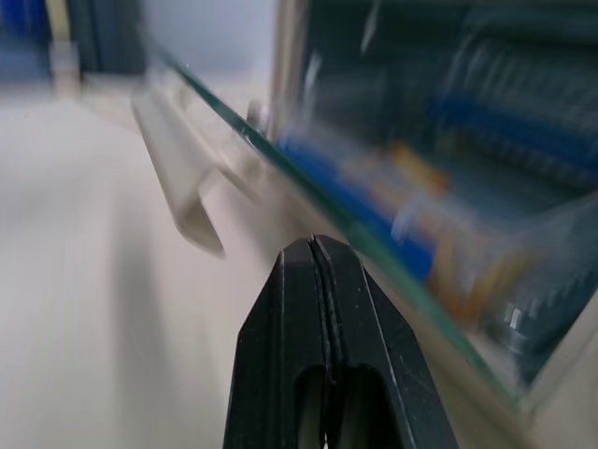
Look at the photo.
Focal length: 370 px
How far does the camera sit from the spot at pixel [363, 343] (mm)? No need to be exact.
61
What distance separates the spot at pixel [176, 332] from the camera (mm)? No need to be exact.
197
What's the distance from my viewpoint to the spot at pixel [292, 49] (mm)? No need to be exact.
275
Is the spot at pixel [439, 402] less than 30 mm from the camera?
no
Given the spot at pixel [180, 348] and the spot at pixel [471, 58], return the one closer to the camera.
spot at pixel [180, 348]
